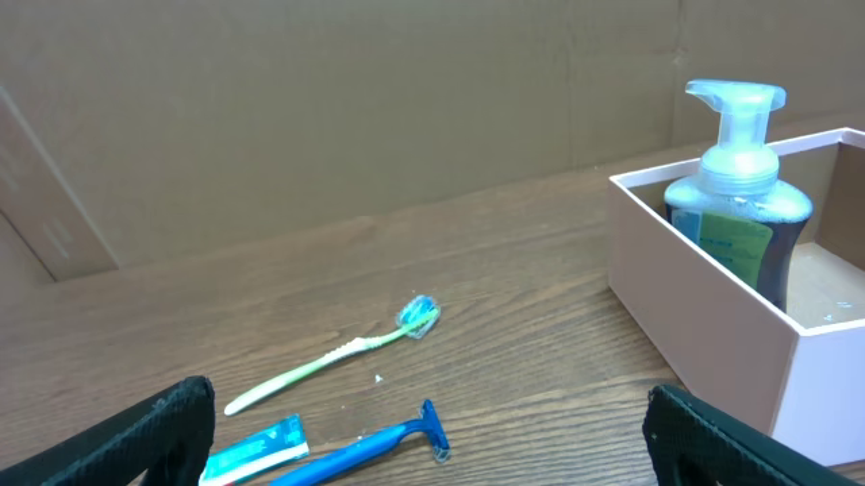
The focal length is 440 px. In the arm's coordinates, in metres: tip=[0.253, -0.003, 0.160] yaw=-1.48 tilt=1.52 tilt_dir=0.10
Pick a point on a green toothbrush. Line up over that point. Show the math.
Green toothbrush: pixel (419, 315)
Going straight down, the gripper lands: below the picture
Error right in the picture: about -0.041 m
Error up in the picture: about 0.241 m
Picture right, in the arm's axes = (cos(yaw), sin(yaw)) = (cos(-1.48), sin(-1.48)) = (0.091, -0.996)
Picture up, in the arm's axes = (-sin(yaw), cos(yaw)) = (0.996, 0.091)
Move = error right * picture right + error up * picture up = -0.041 * (0.091, -0.996) + 0.241 * (0.996, 0.091) = (0.236, 0.063) m
Target = tip + move = (0.253, -0.003) + (0.236, 0.063) = (0.489, 0.060) m
Length of the move = sqrt(0.236^2 + 0.063^2) = 0.244 m
Lined up before the move (within 0.02 m)? 0.244 >= 0.02, so no
